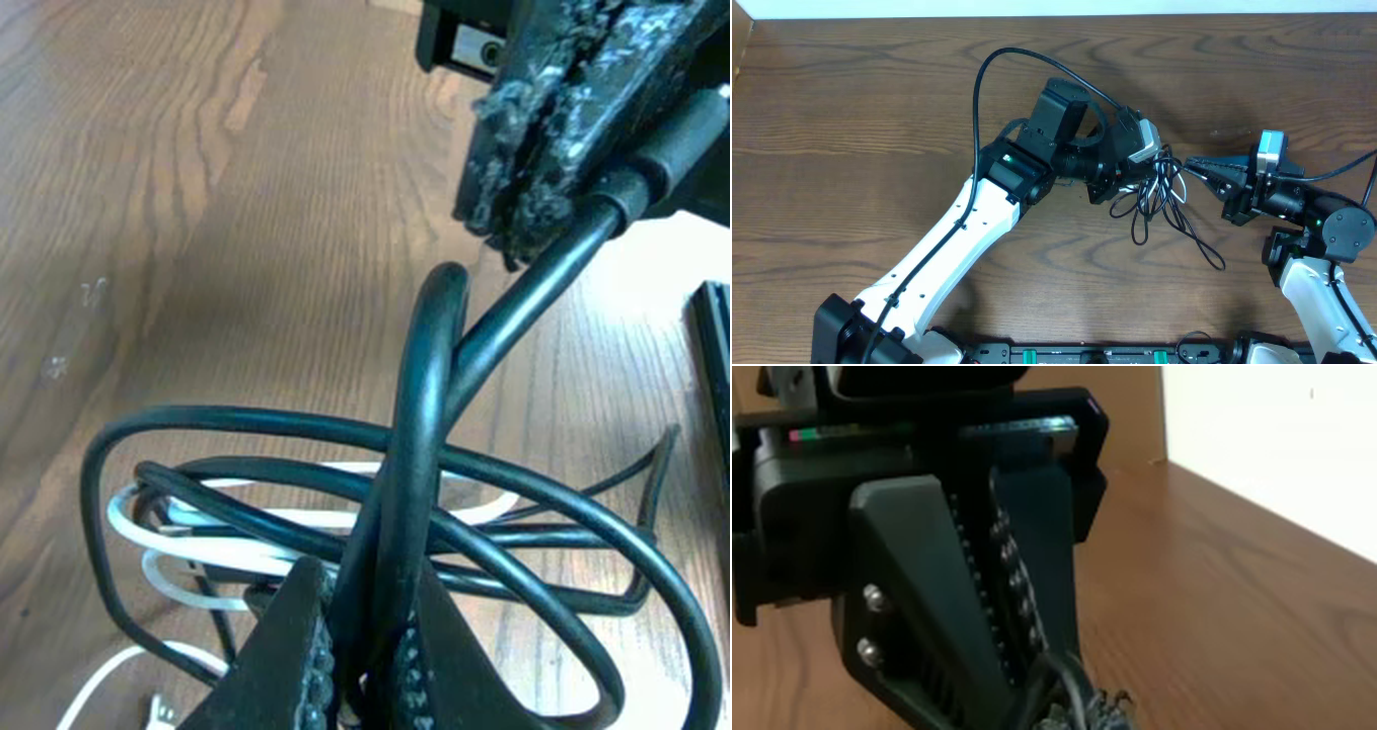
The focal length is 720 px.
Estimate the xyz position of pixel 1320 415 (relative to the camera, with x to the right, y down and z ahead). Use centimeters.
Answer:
(29.6, -14.7, 78.6)

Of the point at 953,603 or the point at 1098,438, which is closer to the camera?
the point at 953,603

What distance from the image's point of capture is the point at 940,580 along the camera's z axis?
0.152 meters

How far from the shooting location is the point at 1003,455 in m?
0.176

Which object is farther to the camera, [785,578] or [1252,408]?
[1252,408]

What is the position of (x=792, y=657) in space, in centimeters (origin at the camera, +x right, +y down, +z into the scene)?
(-26.6, 11.1, 73.1)

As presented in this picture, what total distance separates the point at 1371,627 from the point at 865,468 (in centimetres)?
59.7

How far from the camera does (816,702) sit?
655mm

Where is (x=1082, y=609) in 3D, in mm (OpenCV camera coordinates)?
(30, 63, 745)

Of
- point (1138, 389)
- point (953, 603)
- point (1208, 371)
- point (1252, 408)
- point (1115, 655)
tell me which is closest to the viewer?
point (953, 603)

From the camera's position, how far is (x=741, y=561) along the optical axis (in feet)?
0.553

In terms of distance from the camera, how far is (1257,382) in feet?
2.893

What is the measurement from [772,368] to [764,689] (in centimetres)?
52.8

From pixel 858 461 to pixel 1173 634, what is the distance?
0.555 meters

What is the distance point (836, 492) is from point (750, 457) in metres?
0.021

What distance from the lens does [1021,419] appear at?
0.195m

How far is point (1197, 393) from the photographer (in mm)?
1019

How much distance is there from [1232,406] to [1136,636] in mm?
405

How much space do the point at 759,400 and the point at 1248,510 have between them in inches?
25.59

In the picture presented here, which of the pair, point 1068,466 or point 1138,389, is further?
point 1138,389

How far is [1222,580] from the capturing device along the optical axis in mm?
762

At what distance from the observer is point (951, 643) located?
0.149 metres

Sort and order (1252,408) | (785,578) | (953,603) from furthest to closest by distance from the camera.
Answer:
(1252,408)
(785,578)
(953,603)
